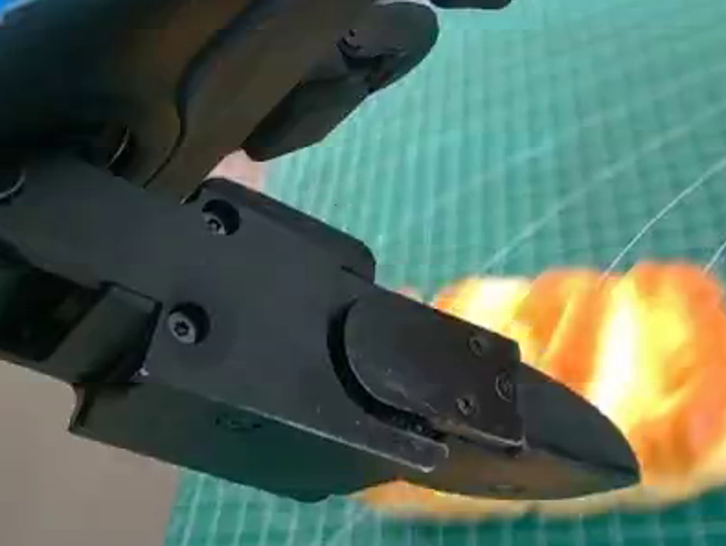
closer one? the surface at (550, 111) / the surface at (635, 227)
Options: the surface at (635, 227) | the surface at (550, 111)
the surface at (635, 227)
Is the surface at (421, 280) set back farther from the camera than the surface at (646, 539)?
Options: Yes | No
Yes
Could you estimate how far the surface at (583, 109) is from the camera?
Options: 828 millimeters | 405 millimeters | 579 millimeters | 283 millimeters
283 millimeters
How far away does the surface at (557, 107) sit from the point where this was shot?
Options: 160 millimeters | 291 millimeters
291 millimeters
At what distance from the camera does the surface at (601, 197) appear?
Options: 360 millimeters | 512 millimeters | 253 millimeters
253 millimeters
